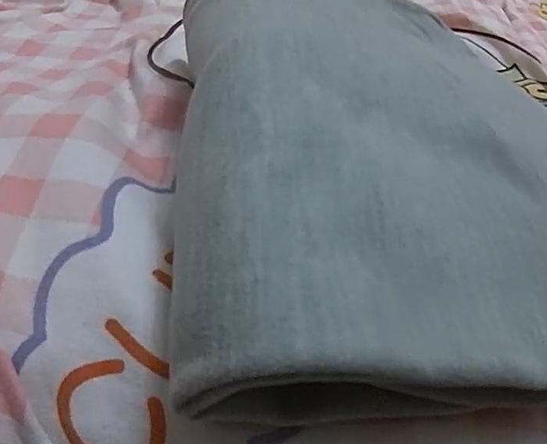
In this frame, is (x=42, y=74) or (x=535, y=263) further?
(x=42, y=74)

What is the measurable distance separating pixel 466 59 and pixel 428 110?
0.073m

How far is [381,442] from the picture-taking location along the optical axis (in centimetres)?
10.5

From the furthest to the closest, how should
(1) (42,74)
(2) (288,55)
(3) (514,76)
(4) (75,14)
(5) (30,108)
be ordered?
(3) (514,76)
(4) (75,14)
(1) (42,74)
(5) (30,108)
(2) (288,55)

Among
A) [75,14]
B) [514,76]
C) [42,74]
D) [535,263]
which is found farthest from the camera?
[514,76]

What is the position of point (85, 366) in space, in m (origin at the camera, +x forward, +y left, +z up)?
(0.099, 0.043, -0.032)

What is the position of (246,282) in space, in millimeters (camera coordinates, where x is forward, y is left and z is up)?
(91, 5, -12)

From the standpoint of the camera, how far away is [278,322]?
85 mm

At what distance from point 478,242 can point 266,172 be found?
5.9cm

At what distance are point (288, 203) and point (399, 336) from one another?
1.46 inches

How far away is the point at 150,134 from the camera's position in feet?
0.553

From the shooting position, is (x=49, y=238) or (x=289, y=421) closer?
(x=289, y=421)

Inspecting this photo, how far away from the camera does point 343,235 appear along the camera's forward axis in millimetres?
104

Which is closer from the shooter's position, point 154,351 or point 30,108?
point 154,351

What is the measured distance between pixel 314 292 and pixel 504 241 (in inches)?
2.56

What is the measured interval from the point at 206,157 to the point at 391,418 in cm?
7.9

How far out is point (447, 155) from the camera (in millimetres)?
141

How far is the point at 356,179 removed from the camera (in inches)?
4.66

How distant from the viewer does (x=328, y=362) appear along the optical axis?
0.269 ft

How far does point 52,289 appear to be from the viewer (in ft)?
0.360

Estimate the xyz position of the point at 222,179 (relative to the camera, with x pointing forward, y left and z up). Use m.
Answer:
(0.108, 0.011, 0.010)

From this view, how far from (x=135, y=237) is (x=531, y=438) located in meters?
0.131

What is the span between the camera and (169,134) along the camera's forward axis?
16.9 cm
